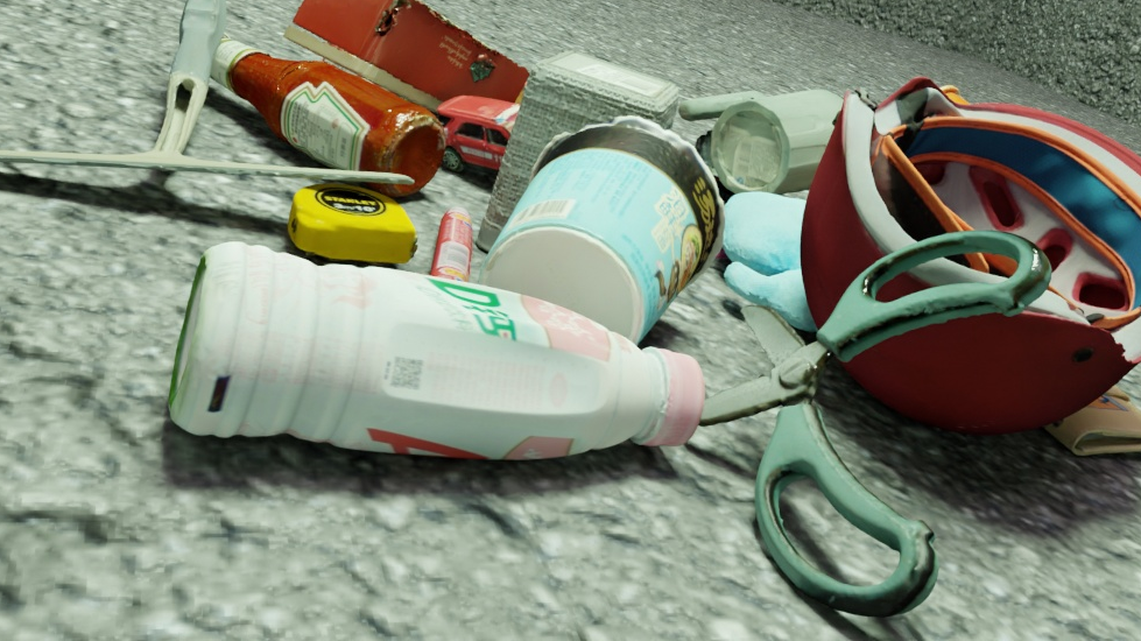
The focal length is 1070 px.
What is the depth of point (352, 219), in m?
0.53
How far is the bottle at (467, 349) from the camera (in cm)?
41.2
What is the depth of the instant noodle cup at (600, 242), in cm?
53.1
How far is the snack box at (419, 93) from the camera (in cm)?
90.2
